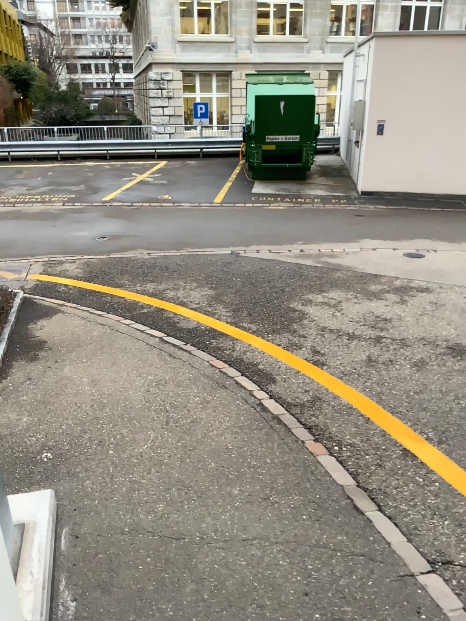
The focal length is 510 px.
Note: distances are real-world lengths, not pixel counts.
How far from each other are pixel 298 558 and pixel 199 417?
126 cm

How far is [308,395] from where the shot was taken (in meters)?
3.72

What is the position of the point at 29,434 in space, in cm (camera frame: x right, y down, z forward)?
(-126, 81, 319)

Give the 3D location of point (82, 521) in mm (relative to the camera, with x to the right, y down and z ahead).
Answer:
(-733, 1069, 2520)

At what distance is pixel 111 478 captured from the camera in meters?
2.82

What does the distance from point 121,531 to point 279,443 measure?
109cm

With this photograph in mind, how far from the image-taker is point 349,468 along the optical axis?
2924 mm

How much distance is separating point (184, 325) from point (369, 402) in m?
2.01

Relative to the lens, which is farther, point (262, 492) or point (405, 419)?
point (405, 419)

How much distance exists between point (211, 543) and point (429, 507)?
115 cm

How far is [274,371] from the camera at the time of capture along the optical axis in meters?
4.06

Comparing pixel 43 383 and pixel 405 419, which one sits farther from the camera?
pixel 43 383

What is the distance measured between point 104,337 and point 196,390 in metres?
1.29

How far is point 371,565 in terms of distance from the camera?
2281mm

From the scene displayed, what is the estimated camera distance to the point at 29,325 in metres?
4.83

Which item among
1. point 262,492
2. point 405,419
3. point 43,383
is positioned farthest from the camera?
point 43,383

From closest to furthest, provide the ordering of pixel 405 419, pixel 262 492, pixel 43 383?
pixel 262 492 → pixel 405 419 → pixel 43 383

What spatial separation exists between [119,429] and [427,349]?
8.89 ft

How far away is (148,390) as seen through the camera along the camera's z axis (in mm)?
3727

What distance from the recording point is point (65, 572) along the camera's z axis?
7.37 ft

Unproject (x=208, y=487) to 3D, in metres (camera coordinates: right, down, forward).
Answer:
(-0.13, 0.99, 2.76)

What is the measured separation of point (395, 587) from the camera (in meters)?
2.18
